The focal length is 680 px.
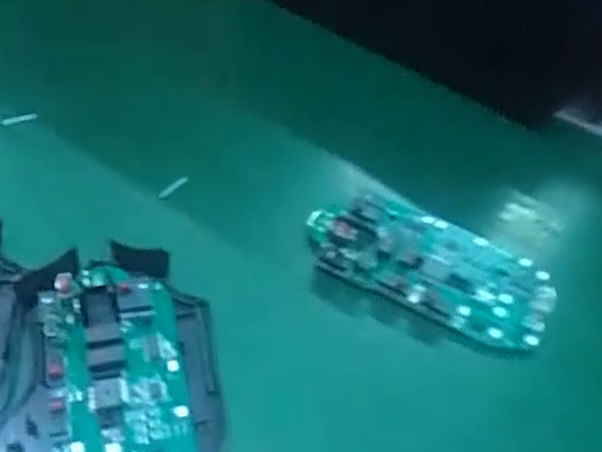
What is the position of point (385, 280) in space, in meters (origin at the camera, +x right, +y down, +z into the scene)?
(0.032, 0.021, 0.260)

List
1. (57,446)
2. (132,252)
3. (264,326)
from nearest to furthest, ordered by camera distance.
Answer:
(57,446) < (132,252) < (264,326)

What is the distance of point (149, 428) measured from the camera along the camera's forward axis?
0.722 feet

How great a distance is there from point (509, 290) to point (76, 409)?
16.6cm

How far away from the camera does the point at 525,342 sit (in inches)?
9.96

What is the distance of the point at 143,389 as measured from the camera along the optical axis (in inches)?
8.93

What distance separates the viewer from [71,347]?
236 millimetres

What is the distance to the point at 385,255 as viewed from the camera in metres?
0.268

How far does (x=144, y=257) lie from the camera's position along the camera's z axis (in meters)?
0.260

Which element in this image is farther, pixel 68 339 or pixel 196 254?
pixel 196 254

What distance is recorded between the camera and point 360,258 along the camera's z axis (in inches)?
10.22

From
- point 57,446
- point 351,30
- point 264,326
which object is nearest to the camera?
point 57,446

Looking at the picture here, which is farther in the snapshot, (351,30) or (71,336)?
(351,30)

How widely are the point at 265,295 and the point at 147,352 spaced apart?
0.085m

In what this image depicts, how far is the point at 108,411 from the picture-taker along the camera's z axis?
0.221m

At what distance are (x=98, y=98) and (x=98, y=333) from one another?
431mm

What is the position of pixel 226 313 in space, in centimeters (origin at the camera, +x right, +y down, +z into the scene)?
(-3.4, 4.0, 30.7)

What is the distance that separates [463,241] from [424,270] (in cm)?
2.5

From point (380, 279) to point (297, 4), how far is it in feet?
0.733

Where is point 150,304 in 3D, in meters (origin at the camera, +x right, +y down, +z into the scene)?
(-0.055, 0.029, 0.246)

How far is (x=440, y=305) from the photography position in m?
0.257

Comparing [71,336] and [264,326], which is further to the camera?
[264,326]
